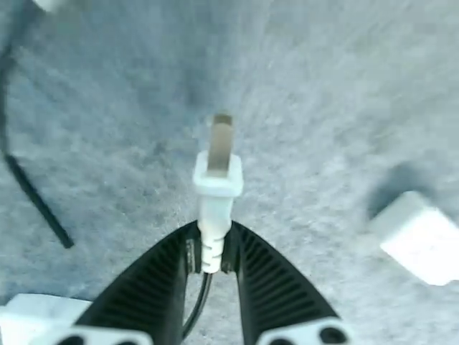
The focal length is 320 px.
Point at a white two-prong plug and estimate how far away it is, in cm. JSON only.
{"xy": [216, 180], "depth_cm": 9.9}
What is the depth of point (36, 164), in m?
0.160
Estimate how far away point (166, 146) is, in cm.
15.7
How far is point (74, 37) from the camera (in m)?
0.135
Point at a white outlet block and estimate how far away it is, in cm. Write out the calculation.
Position in the image: (419, 238)
Edge pixels: (401, 264), (445, 214)
Apparent size = √((445 − 401)² + (264 − 214)²) = 67 px
Actual size ≈ 3.6 cm
Distance = focal length × actual size / apparent size = 320 × 3.6 / 67 = 17.2 cm
